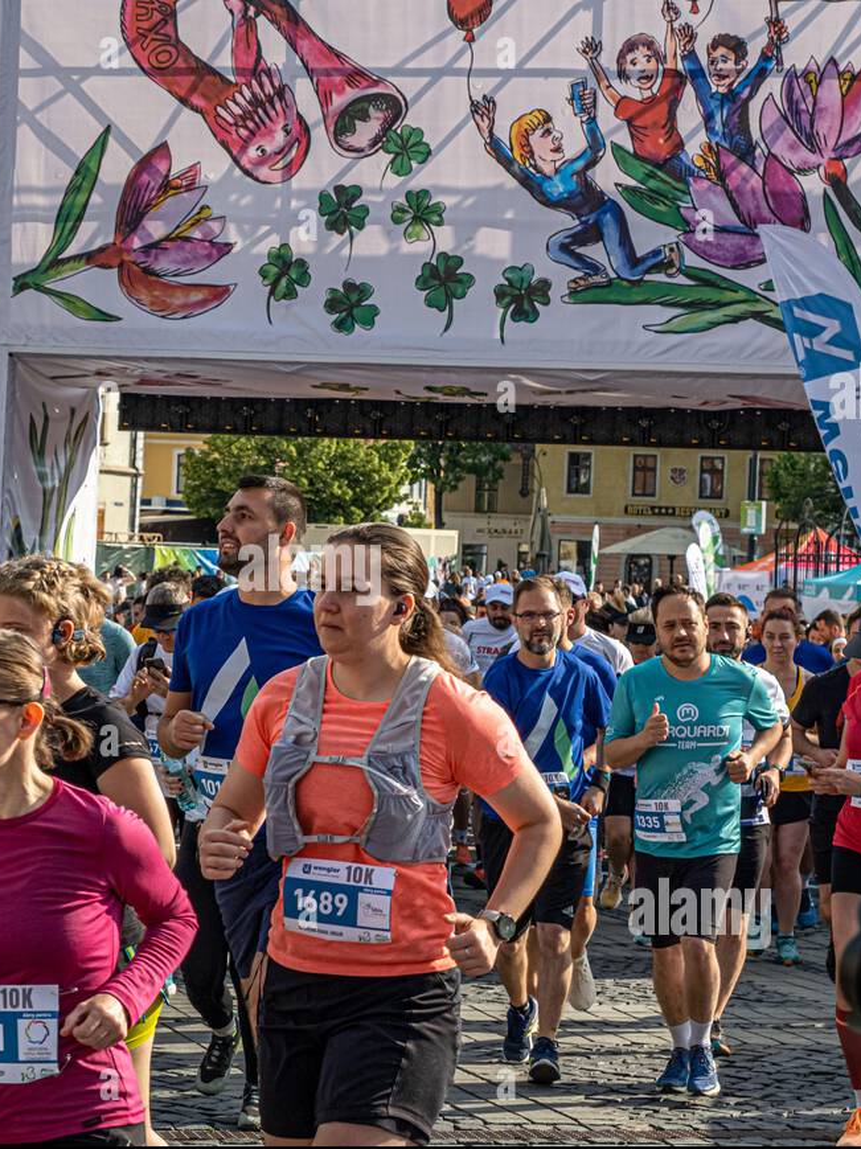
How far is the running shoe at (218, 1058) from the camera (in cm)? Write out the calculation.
Edge pixels: (229, 1029), (204, 1095)
True size across the view ≈ 27.4 cm
Size in the image = √((229 − 204)² + (1095 − 1029)²) = 71 px
Focal length ≈ 1970 px
Depth = focal length × true size / size in the image = 1970 × 27.4 / 71 = 760.3 cm
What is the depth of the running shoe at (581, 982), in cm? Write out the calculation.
Edge pixels: (583, 954), (583, 1011)
True size across the view ≈ 26.1 cm
Size in the image = 1011 − 954 = 57 px
Depth = focal length × true size / size in the image = 1970 × 26.1 / 57 = 902.1 cm
